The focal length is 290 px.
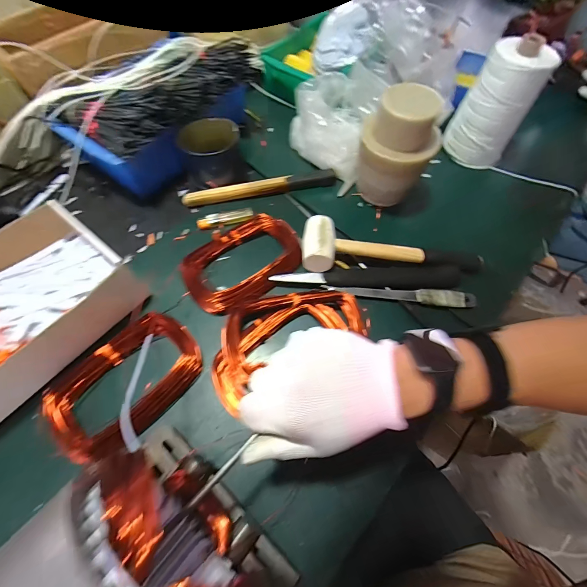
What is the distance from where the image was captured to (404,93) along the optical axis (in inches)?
15.88

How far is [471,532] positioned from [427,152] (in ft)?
1.850

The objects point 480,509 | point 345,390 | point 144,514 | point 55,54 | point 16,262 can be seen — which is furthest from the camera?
point 480,509

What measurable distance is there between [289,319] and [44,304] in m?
0.319

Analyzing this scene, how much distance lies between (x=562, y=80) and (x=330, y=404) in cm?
96.9

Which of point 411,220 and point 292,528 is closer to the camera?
point 292,528

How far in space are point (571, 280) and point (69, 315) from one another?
113.3 cm

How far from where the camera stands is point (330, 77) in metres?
0.507

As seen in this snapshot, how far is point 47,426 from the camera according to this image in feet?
1.066

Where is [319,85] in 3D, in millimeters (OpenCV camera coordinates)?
(46, -370, 518)

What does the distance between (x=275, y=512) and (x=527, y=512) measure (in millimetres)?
1153

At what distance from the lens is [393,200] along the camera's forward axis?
0.463 meters

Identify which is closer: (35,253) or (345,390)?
(345,390)

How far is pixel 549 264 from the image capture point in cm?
83.7

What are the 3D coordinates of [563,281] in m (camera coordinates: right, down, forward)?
(0.762, -0.032, 0.821)

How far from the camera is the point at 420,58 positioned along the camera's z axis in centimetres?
54.8

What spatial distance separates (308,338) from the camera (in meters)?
0.258

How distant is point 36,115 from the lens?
46.8 centimetres

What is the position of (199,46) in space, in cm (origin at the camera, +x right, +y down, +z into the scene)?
(-16.2, -42.3, 49.9)

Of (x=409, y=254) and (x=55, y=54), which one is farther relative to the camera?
(x=55, y=54)

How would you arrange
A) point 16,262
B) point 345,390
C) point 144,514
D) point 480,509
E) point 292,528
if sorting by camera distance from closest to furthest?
point 144,514 → point 345,390 → point 292,528 → point 16,262 → point 480,509

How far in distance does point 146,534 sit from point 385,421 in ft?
0.540

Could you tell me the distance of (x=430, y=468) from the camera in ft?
1.584
